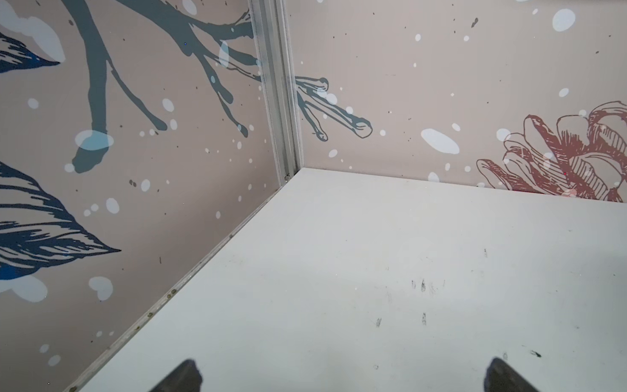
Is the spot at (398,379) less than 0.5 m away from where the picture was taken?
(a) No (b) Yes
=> (b) Yes
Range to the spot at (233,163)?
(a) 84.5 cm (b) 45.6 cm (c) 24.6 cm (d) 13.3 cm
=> (b) 45.6 cm
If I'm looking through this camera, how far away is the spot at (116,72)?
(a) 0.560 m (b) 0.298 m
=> (b) 0.298 m
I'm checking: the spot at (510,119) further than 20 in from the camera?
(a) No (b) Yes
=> (a) No
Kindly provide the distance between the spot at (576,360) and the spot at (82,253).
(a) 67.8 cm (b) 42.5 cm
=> (b) 42.5 cm
